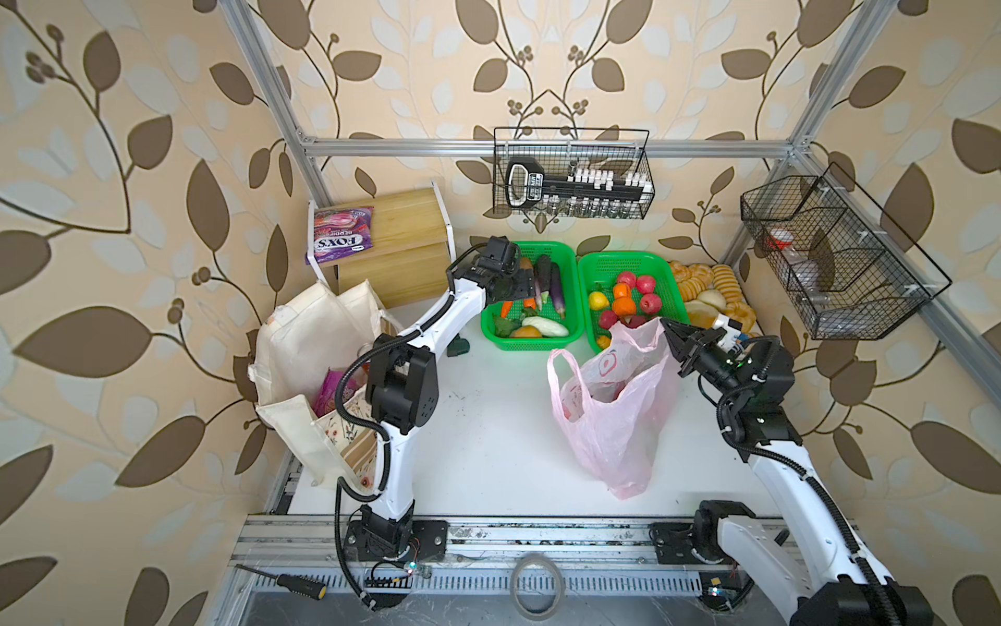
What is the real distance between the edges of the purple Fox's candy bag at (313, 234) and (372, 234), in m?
0.121
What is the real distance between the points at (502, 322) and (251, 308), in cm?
58.5
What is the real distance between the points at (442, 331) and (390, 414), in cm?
14.2
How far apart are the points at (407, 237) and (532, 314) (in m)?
0.420
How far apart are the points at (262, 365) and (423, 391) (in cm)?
36.7
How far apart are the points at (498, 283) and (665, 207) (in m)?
0.626
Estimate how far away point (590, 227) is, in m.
1.134
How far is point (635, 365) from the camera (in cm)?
85.4
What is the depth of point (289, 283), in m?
0.909
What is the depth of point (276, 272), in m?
0.839
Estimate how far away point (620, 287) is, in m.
1.117
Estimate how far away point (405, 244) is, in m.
0.825
